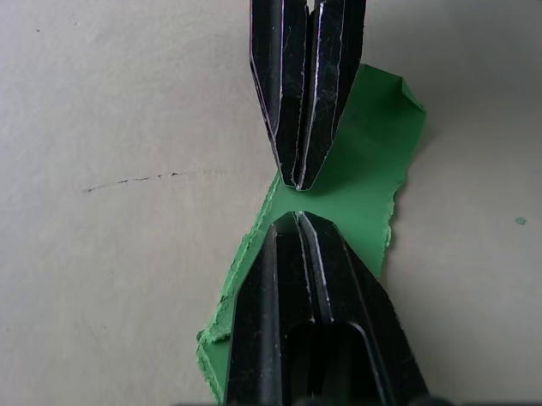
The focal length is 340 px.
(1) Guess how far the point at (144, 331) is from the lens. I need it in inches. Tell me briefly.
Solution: The camera sees the point at (144, 331) at a depth of 3.6 inches.
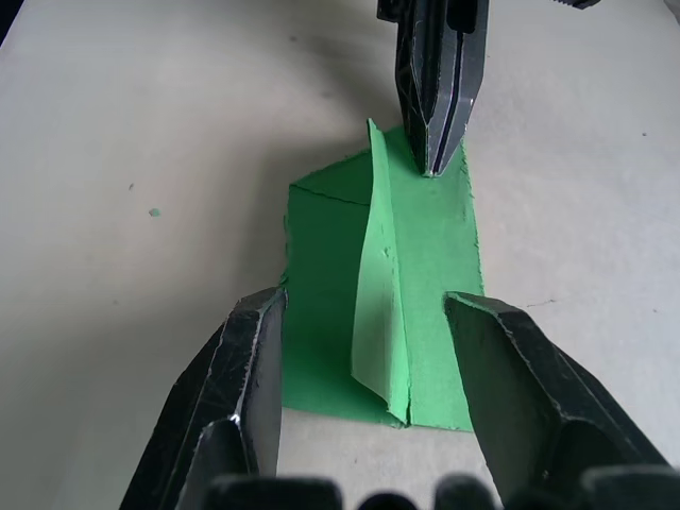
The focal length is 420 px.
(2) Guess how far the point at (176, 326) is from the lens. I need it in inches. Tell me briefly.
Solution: The camera sees the point at (176, 326) at a depth of 4.6 inches.
